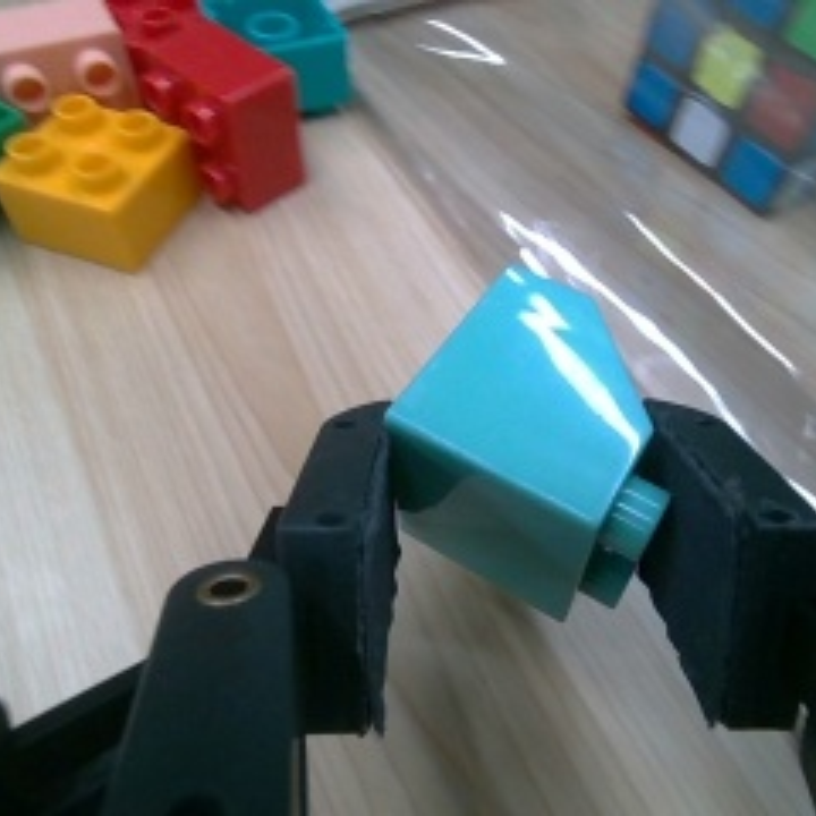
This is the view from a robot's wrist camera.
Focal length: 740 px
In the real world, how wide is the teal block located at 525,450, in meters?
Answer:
Around 0.029 m, I'd say.
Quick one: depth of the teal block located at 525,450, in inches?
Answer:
Estimated at 3.0 in.
